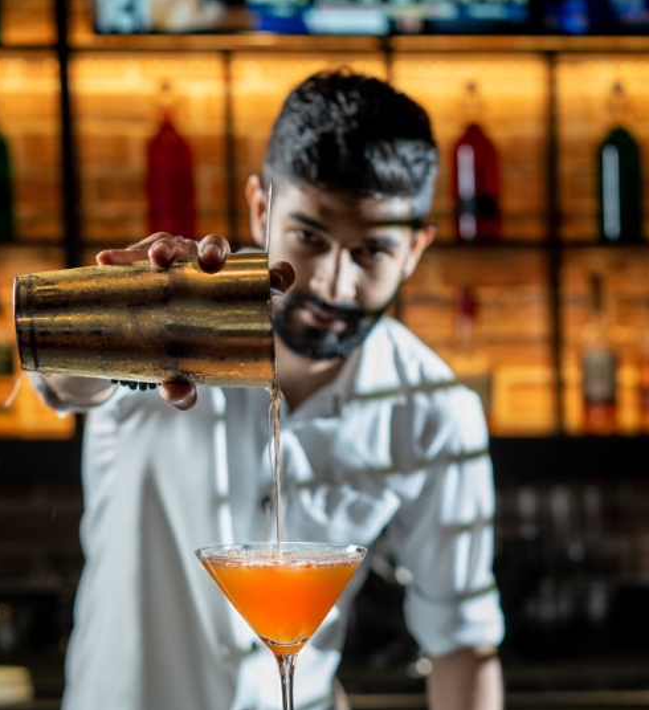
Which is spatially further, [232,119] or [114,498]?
[232,119]

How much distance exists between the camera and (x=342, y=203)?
1.88m

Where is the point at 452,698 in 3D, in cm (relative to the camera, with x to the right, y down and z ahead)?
(18, 49, 190)

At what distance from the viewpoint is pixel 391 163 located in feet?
6.14

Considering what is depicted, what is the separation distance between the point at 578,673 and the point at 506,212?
1.13 metres

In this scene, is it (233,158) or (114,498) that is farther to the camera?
(233,158)

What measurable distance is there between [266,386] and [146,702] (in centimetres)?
81

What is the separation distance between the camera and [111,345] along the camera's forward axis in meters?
1.12

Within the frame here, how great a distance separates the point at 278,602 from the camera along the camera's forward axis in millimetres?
1114

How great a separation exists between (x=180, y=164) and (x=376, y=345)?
47.7 inches

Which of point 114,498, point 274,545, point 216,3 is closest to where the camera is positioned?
point 274,545

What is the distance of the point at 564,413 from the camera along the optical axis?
127 inches

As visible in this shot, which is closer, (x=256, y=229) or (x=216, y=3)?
(x=256, y=229)

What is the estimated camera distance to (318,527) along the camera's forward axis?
1973mm

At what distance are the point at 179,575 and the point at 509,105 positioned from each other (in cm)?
183

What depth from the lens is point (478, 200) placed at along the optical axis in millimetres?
3219

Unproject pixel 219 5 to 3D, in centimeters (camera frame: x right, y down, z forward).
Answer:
(-24, -80, 309)

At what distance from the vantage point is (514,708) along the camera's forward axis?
108 inches

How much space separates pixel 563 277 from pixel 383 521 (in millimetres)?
1409

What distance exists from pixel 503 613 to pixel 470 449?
1.10m

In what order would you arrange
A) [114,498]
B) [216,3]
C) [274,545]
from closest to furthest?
[274,545], [114,498], [216,3]

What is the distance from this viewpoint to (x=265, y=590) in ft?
3.64

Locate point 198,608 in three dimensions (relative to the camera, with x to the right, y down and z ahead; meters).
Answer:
(-0.17, 0.35, 1.84)
